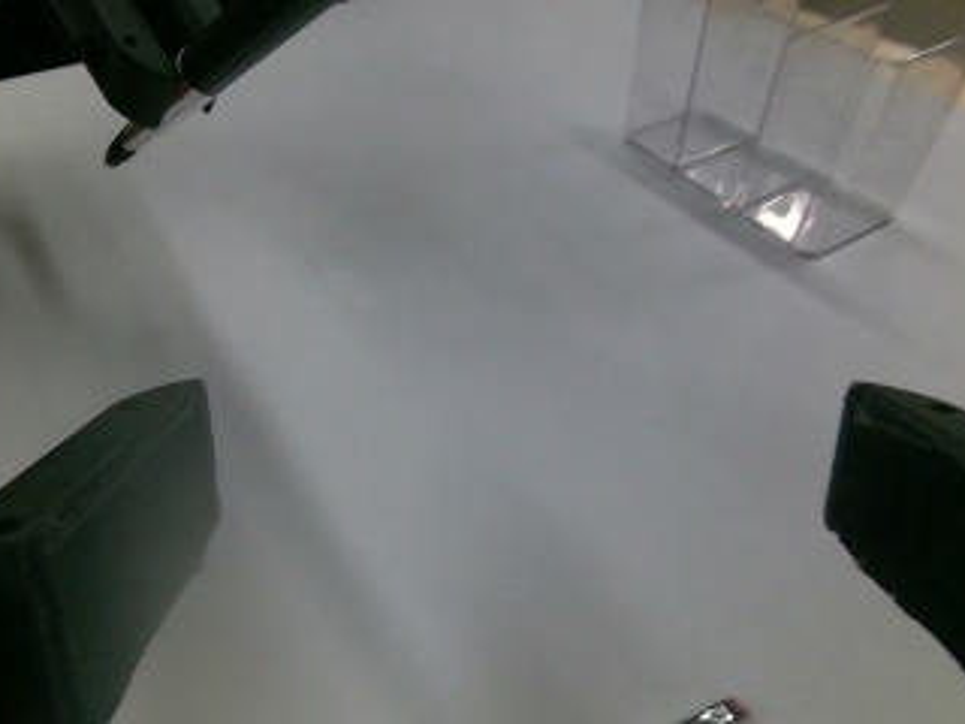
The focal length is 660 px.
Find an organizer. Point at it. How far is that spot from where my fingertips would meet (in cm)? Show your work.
Where the fingertips would meet: at (512, 399), depth ≈ 11.2 cm
Organizer: at (797, 92), depth ≈ 25.0 cm
Ahead = object depth - fingertip depth = 25.0 - 11.2 = 13.8 cm
Right of the fingertips ≈ 12.1 cm
Down from the fingertips ≈ -11.0 cm
Straight-line distance = sqrt(ahead^2 + right^2 + down^2) = sqrt(13.8^2 + 12.1^2 + (-11.0)^2) = 21.4 cm
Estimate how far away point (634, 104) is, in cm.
33.5
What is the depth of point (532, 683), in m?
0.172
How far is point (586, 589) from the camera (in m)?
0.188
